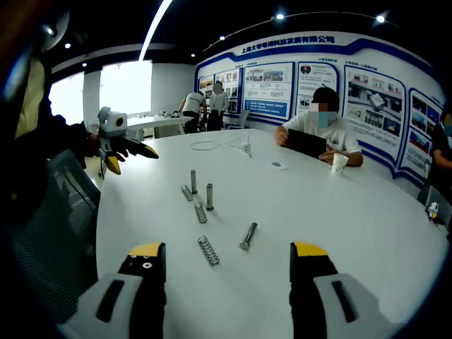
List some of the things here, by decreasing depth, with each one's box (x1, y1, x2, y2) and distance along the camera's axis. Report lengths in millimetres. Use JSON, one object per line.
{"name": "white paper cup", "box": [331, 153, 348, 174], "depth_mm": 488}
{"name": "metal spring", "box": [182, 185, 194, 201], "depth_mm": 352}
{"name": "metal bolt", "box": [206, 184, 214, 211], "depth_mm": 302}
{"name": "metal spring", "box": [194, 202, 208, 223], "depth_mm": 299}
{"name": "metal bolt", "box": [239, 222, 257, 250], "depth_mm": 218}
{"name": "metal spring", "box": [198, 236, 220, 266], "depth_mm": 194}

